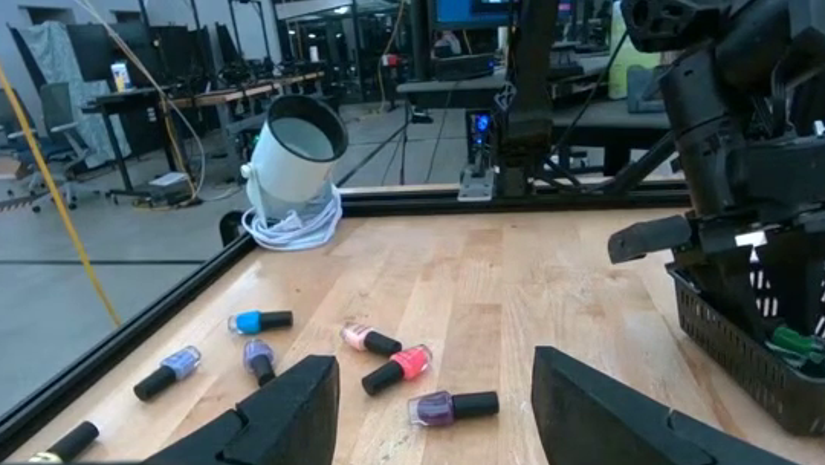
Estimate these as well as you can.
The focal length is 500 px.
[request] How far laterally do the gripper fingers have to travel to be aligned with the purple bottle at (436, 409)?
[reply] 0.9 in right
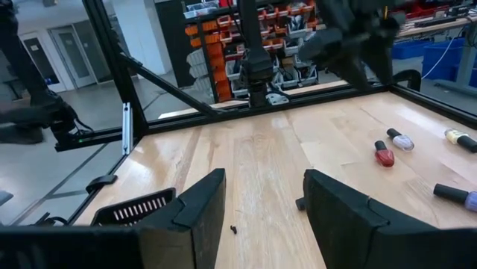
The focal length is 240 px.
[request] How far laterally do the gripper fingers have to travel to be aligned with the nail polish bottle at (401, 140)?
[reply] 10.7 in right
